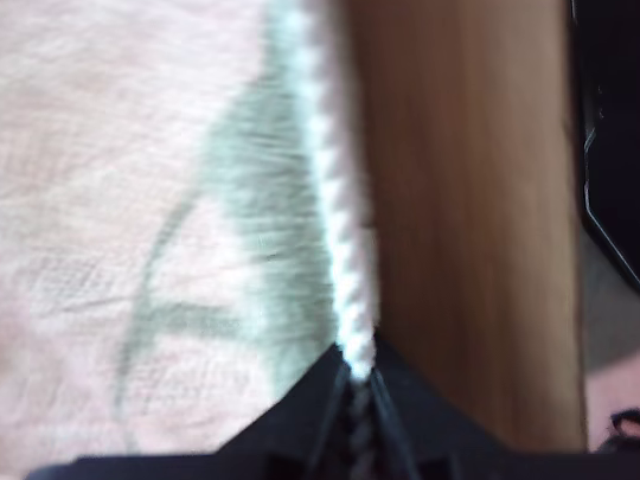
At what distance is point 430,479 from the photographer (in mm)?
68

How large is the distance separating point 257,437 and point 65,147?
12.4 centimetres

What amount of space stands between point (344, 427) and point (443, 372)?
41 millimetres

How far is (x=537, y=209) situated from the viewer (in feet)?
0.40

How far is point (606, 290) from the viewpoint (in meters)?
0.80

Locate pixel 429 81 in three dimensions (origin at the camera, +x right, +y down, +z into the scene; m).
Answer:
(0.026, -0.038, 0.126)

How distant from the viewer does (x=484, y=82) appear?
121 mm

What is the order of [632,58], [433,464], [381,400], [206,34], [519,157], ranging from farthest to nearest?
1. [632,58]
2. [206,34]
3. [519,157]
4. [381,400]
5. [433,464]

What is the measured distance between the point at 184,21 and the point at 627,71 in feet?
2.13

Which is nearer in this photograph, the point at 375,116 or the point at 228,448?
the point at 228,448

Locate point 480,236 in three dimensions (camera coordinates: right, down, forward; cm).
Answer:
(3.9, -0.1, 12.8)

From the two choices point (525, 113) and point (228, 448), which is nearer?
point (228, 448)

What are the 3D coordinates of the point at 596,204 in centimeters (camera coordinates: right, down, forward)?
(36.4, -4.7, 69.3)

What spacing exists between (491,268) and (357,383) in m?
0.04

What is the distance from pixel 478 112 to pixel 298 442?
0.272 ft

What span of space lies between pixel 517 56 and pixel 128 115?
4.31 inches

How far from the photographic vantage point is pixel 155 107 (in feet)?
0.52

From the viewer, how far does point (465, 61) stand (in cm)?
12.2

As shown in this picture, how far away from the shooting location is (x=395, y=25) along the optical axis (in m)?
0.13

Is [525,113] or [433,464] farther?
[525,113]

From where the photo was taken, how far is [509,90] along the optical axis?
11.9 cm

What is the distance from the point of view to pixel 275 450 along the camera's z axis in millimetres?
80

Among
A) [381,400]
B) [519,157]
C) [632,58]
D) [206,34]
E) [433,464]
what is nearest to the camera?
[433,464]
